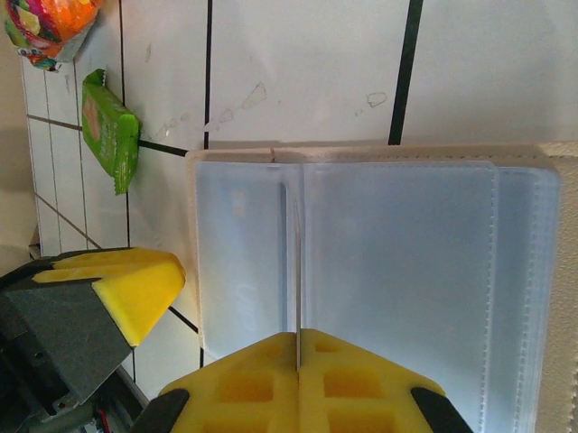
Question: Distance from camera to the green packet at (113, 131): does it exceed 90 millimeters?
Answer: Yep

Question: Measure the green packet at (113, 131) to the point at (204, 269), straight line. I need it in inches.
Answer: 4.4 inches

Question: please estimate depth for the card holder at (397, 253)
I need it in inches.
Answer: 4.0 inches

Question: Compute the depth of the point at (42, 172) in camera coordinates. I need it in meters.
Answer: 0.428 meters

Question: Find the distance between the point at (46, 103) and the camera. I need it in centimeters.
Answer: 37.2 centimeters

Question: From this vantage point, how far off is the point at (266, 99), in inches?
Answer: 5.5 inches

